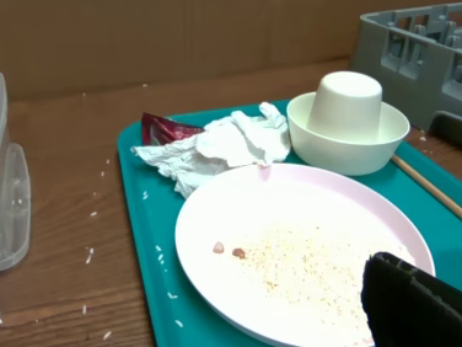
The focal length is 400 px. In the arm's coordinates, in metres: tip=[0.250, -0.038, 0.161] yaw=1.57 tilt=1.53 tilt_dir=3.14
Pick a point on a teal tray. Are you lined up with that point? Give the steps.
Teal tray: pixel (452, 240)
Where the gripper would land if lowered vertically: below the image
Error right in the image ≈ 0.225 m
Error up in the image ≈ 0.171 m
Image right, in the arm's axes = (cos(yaw), sin(yaw)) = (cos(1.57), sin(1.57)) = (0.001, 1.000)
Image up, in the arm's axes = (-sin(yaw), cos(yaw)) = (-1.000, 0.001)
Move = error right × image right + error up × image up = 0.225 × (0.001, 1.000) + 0.171 × (-1.000, 0.001) = (-0.171, 0.225) m
Goal = tip + move = (0.250, -0.038) + (-0.171, 0.225) = (0.079, 0.187) m
Distance to move = √((-0.171)² + 0.225²) = 0.283 m
Lined up (within 0.02 m)? 0.283 ≥ 0.02, so no
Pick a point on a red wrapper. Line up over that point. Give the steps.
Red wrapper: pixel (164, 131)
Where the gripper would land if lowered vertically: below the image
Error right in the image ≈ -0.013 m
Error up in the image ≈ 0.309 m
Image right, in the arm's axes = (cos(yaw), sin(yaw)) = (cos(1.57), sin(1.57)) = (0.001, 1.000)
Image up, in the arm's axes = (-sin(yaw), cos(yaw)) = (-1.000, 0.001)
Move = error right × image right + error up × image up = -0.013 × (0.001, 1.000) + 0.309 × (-1.000, 0.001) = (-0.309, -0.013) m
Goal = tip + move = (0.250, -0.038) + (-0.309, -0.013) = (-0.059, -0.051) m
Distance to move = √((-0.309)² + (-0.013)²) = 0.309 m
Already lined up (within 0.02 m)? 0.309 ≥ 0.02, so no
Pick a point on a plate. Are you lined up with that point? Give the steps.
Plate: pixel (256, 198)
Where the gripper would land if lowered vertically: below the image
Error right in the image ≈ 0.072 m
Error up in the image ≈ 0.220 m
Image right, in the arm's axes = (cos(yaw), sin(yaw)) = (cos(1.57), sin(1.57)) = (0.001, 1.000)
Image up, in the arm's axes = (-sin(yaw), cos(yaw)) = (-1.000, 0.001)
Move = error right × image right + error up × image up = 0.072 × (0.001, 1.000) + 0.220 × (-1.000, 0.001) = (-0.220, 0.072) m
Goal = tip + move = (0.250, -0.038) + (-0.220, 0.072) = (0.030, 0.034) m
Distance to move = √((-0.220)² + 0.072²) = 0.231 m
Lined up (within 0.02 m)? 0.231 ≥ 0.02, so no
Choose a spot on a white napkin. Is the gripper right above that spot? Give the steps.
White napkin: pixel (240, 142)
Where the gripper would land if lowered vertically: below the image
Error right in the image ≈ 0.066 m
Error up in the image ≈ 0.289 m
Image right, in the arm's axes = (cos(yaw), sin(yaw)) = (cos(1.57), sin(1.57)) = (0.001, 1.000)
Image up, in the arm's axes = (-sin(yaw), cos(yaw)) = (-1.000, 0.001)
Move = error right × image right + error up × image up = 0.066 × (0.001, 1.000) + 0.289 × (-1.000, 0.001) = (-0.289, 0.066) m
Goal = tip + move = (0.250, -0.038) + (-0.289, 0.066) = (-0.039, 0.028) m
Distance to move = √((-0.289)² + 0.066²) = 0.296 m
Lined up (within 0.02 m)? 0.296 ≥ 0.02, so no
